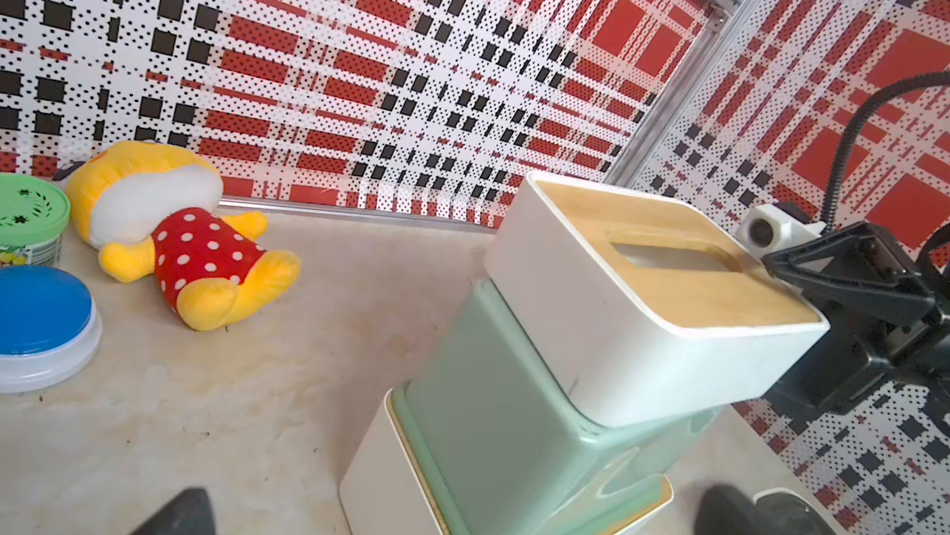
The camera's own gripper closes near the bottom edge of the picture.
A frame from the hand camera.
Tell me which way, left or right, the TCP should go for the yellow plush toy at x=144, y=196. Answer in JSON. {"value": "left"}
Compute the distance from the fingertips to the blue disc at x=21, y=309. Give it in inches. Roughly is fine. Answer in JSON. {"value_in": 14}
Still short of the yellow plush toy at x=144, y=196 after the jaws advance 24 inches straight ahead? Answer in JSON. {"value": false}
